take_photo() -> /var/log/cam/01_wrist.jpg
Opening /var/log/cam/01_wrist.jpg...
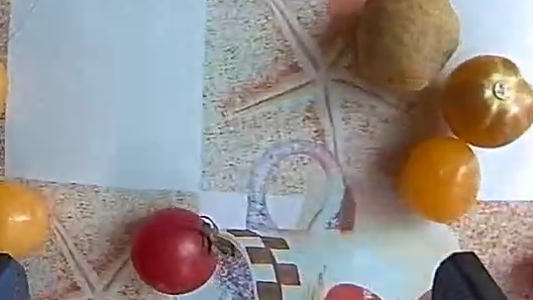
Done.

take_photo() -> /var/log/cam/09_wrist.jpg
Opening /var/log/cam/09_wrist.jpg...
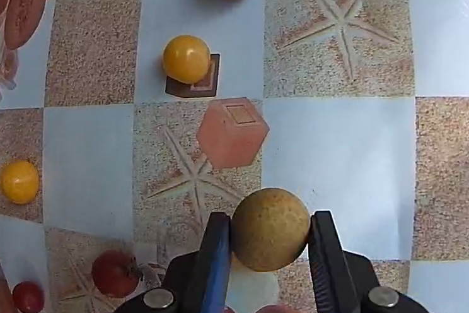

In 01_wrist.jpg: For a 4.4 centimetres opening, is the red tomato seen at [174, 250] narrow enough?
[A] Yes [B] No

[A] Yes

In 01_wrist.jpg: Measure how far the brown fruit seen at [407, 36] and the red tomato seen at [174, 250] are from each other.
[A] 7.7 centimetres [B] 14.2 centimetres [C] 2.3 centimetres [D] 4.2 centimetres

[A] 7.7 centimetres

